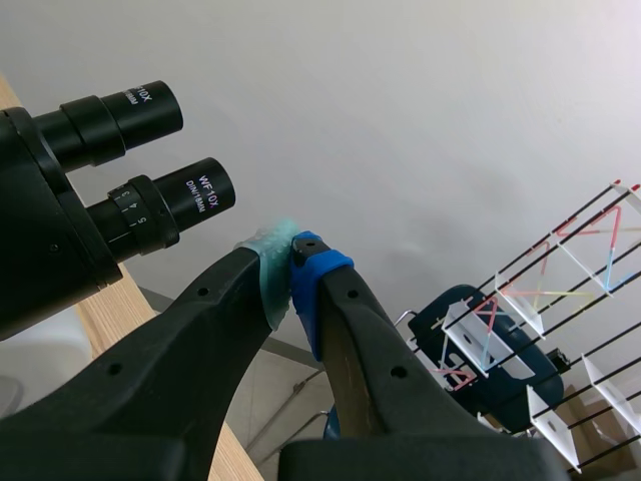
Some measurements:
Prompt: What is the distance between the eyepiece near (191, 195) and the point at (454, 120), measured point to point?
Response: Approximately 38.8 in.

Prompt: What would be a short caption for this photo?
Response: Robot gripper beside a microscope

Prompt: What distance separates the eyepiece near (191, 195) from the camera?
Response: Approximately 7.4 in.

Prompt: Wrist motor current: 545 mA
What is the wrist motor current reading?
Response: 545 mA

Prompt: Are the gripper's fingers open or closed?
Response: Closed

Prompt: For this image, determine the depth of the point at (302, 381).
Response: Approximately 66.7 in.

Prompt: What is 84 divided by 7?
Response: 12

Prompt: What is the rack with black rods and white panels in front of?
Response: The rack is in front of a dark blue chair.

